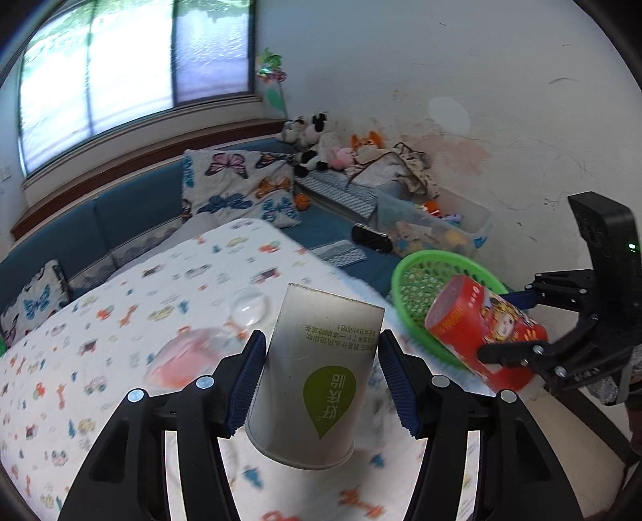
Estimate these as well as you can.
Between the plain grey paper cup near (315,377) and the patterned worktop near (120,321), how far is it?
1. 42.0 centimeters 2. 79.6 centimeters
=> 1
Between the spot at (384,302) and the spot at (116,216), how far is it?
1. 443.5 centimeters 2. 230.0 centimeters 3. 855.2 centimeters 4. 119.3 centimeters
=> 4
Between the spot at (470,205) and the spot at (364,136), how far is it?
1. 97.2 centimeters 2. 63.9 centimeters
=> 2
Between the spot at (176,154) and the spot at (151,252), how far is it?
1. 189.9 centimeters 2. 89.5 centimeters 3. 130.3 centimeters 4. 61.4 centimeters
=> 4
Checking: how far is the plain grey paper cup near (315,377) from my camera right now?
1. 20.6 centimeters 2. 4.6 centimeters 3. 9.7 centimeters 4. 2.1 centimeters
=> 3
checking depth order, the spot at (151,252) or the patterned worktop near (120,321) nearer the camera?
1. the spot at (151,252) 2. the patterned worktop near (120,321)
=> 2
